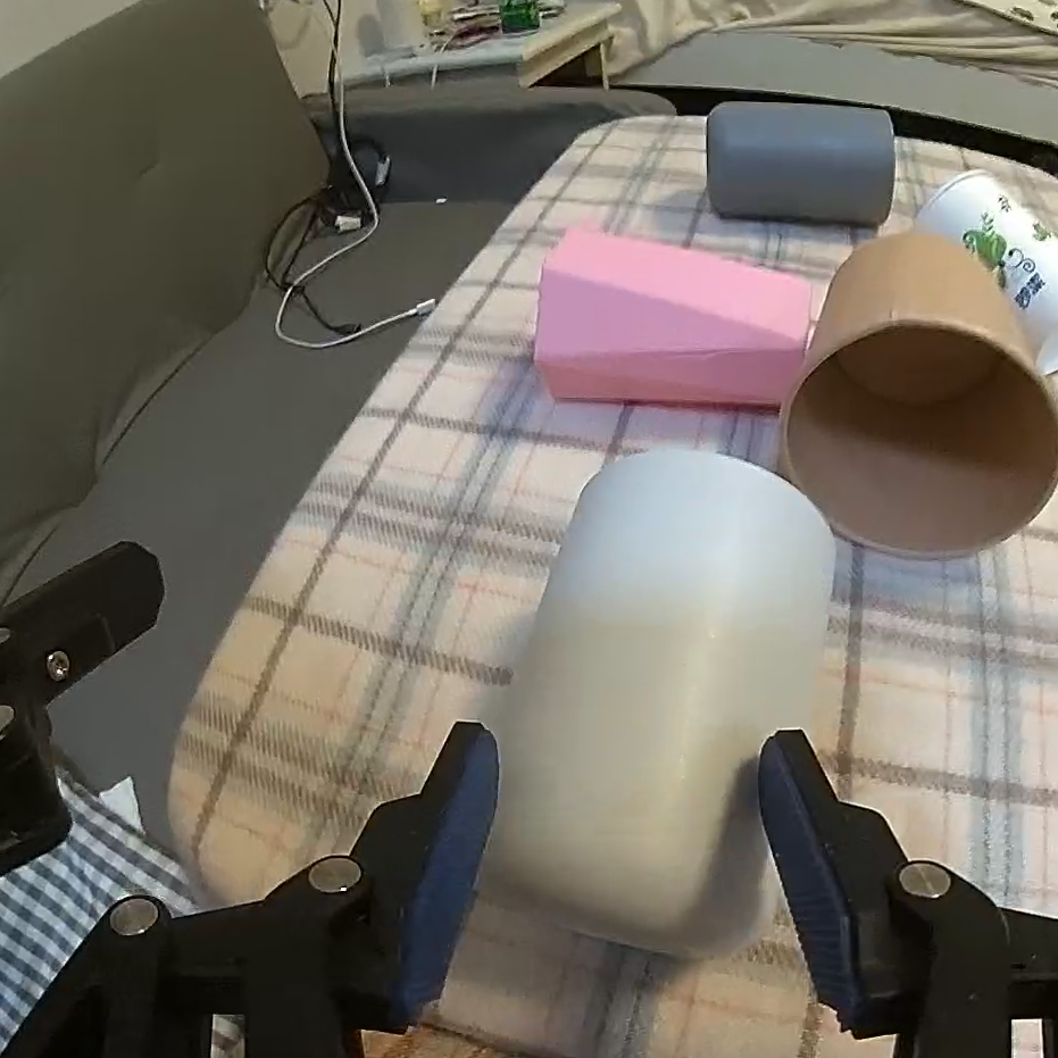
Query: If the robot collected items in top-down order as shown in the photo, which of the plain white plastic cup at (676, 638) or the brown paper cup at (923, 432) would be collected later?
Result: the plain white plastic cup
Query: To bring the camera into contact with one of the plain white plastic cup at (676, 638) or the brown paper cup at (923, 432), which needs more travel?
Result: the brown paper cup
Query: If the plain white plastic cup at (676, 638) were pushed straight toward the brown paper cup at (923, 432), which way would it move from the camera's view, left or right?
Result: right
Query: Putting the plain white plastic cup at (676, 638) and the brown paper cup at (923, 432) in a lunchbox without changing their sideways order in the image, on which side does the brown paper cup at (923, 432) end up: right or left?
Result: right
